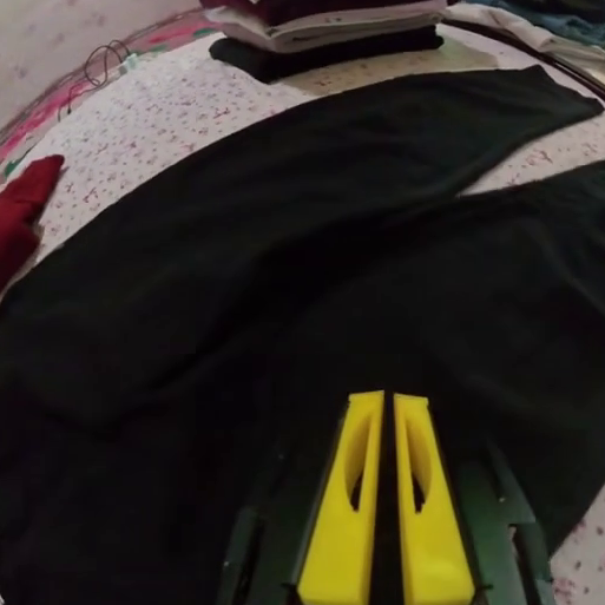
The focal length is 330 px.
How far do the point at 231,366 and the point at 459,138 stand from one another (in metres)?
0.315

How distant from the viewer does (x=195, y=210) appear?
0.301m

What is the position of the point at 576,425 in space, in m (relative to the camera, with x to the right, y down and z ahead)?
(0.171, 0.068, 0.149)

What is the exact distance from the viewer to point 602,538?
0.109 metres

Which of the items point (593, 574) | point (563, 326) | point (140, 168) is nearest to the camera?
point (593, 574)

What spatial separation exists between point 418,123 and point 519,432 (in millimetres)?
326

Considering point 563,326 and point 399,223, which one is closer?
point 563,326

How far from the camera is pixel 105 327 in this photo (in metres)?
0.236

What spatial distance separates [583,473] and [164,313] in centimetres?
29.9

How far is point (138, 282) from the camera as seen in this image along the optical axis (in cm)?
26.0

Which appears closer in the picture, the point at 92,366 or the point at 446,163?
the point at 92,366

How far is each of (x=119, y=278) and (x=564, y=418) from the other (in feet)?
1.152

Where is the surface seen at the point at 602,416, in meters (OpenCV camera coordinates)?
(0.195, 0.064, 0.148)

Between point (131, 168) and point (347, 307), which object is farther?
point (131, 168)

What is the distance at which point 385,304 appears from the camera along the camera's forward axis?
0.213 m

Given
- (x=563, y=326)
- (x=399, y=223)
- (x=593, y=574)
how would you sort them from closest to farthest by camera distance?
1. (x=593, y=574)
2. (x=563, y=326)
3. (x=399, y=223)

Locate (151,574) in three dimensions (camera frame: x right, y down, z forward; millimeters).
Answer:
(-103, 148, 146)

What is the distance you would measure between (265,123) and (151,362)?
28.8 cm

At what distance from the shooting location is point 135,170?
388 millimetres

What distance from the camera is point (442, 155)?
299 mm

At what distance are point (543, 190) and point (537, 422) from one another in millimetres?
232

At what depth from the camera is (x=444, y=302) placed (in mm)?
209

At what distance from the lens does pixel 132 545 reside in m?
0.156
